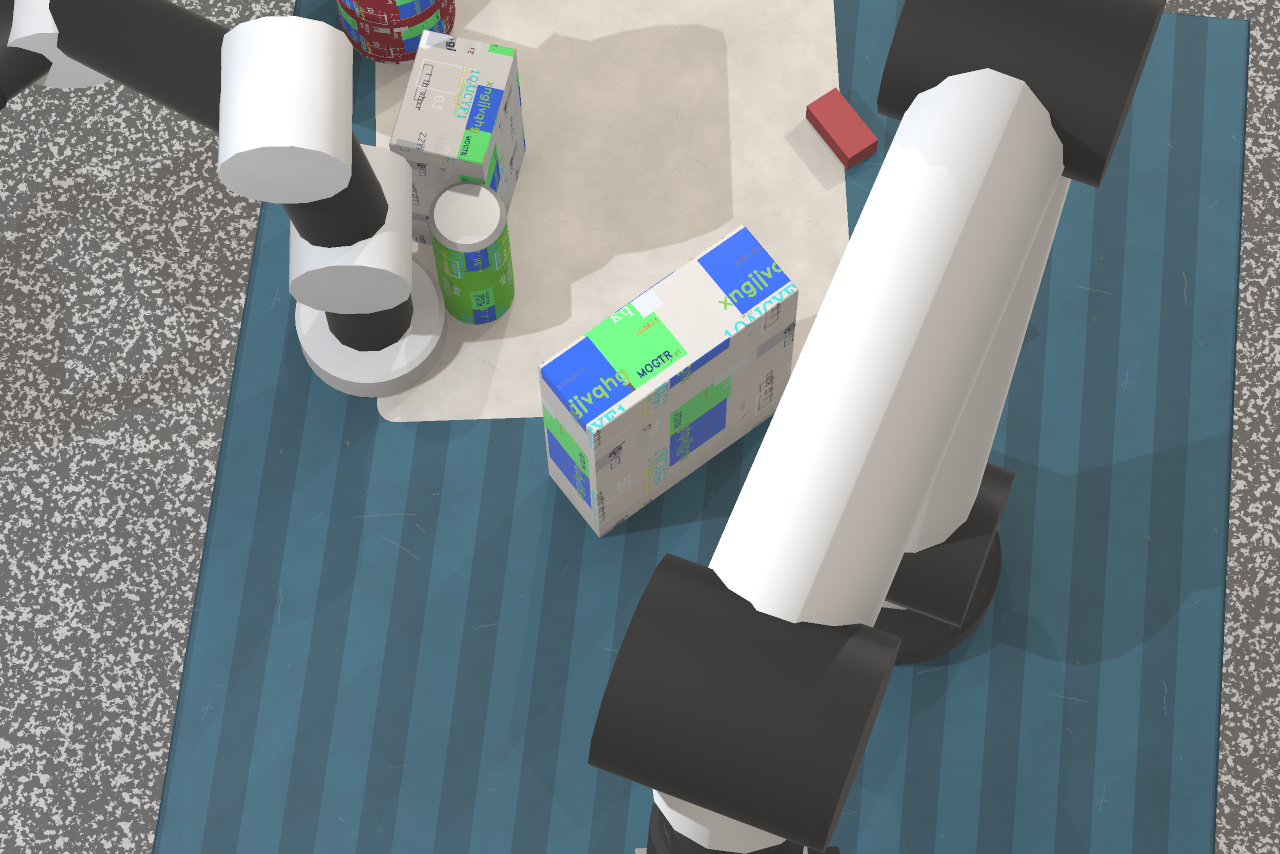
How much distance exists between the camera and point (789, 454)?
4.844 feet

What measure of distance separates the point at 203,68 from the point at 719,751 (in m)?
0.681

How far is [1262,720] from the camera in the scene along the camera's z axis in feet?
9.775

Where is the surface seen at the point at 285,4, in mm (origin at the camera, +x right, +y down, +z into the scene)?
(-374, -446, 3269)

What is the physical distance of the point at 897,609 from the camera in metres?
2.101

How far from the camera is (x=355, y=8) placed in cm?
222.1

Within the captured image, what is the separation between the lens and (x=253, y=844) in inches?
81.96

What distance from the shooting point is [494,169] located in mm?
2143

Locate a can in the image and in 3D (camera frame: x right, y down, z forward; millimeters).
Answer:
[472,252], at (-113, -118, 2096)

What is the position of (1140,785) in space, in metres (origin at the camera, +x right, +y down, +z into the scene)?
(0.338, 0.242, 2.092)

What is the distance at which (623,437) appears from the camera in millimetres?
2013

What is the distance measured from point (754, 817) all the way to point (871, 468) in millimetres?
173

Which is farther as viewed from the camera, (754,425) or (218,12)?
(218,12)

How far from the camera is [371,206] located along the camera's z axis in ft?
6.533

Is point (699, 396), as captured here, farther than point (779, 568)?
Yes

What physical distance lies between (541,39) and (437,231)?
10.34 inches

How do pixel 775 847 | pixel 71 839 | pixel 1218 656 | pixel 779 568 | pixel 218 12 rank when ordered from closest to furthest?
pixel 779 568 < pixel 775 847 < pixel 1218 656 < pixel 71 839 < pixel 218 12

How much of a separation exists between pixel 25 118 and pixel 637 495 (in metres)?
1.314

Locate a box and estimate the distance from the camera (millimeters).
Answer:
(668,380), 1982 millimeters
